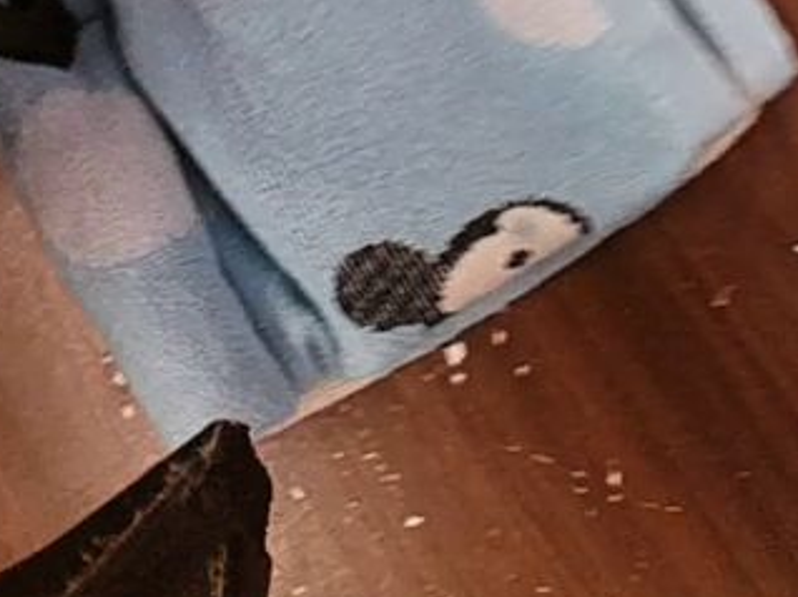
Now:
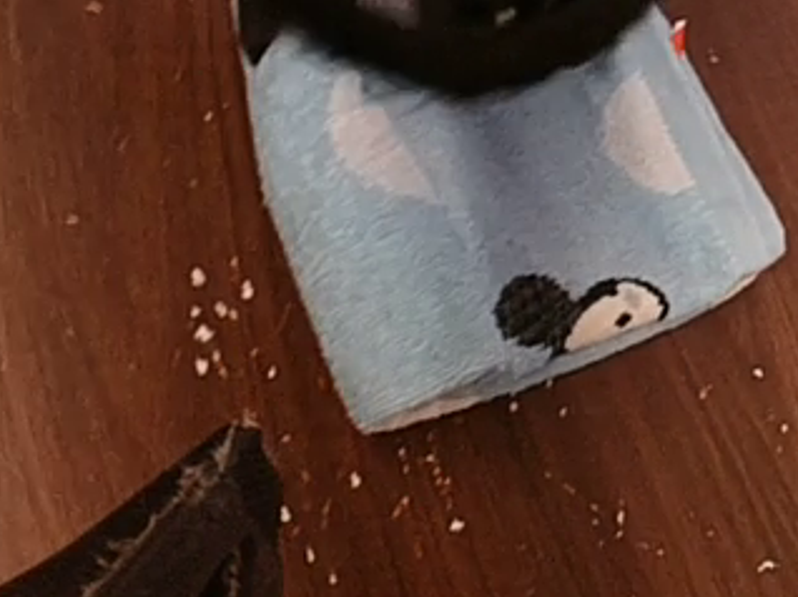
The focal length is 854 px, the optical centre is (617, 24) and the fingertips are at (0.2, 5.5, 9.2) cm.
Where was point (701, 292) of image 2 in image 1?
[635, 186]
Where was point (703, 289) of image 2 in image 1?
[639, 181]
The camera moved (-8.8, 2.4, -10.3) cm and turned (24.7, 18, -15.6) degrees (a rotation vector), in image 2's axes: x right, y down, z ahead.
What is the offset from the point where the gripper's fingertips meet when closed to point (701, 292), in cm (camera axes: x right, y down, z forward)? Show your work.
In image 1: (635, 186)
Lens distortion: small
With the camera's turn undone = (635, 186) rotated by (-24.7, -18, 15.6) degrees = (214, 610)
Disparity in x = 214 - 701 = -487 px
Pixels from centre = 214 - 617 = -403 px
Depth = (focal length * move right - pixels from centre * move ahead) / disparity = (854 * (-8.8) - (-403) * (-10.3)) / (-487) = (-7515.2 - 4150.9) / (-487) = -11666.1 / (-487) = 24.0 cm
Right of the camera ≈ 2.5 cm
Down from the camera ≈ 7.8 cm
Offset = (right, down, depth) - fingertips = (2.5, 7.8, 24.0) - (0.2, 5.5, 9.2) = (2.3, 2.3, 14.8) cm
Between the fingers? no
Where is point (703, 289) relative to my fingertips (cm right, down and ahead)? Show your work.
In image 1: (639, 181)
Lens distortion: small
With the camera's turn undone = (639, 181) rotated by (-24.7, -18, 15.6) degrees = (221, 603)
Disparity in x = 221 - 703 = -482 px
Pixels from centre = 221 - 617 = -396 px
Depth = (focal length * move right - pixels from centre * move ahead) / disparity = (854 * (-8.8) - (-396) * (-10.3)) / (-482) = (-7515.2 - 4078.8) / (-482) = -11594 / (-482) = 24.1 cm
Right of the camera ≈ 2.5 cm
Down from the camera ≈ 7.8 cm
Offset = (right, down, depth) - fingertips = (2.5, 7.8, 24.1) - (0.2, 5.5, 9.2) = (2.3, 2.3, 14.9) cm
Between the fingers? no
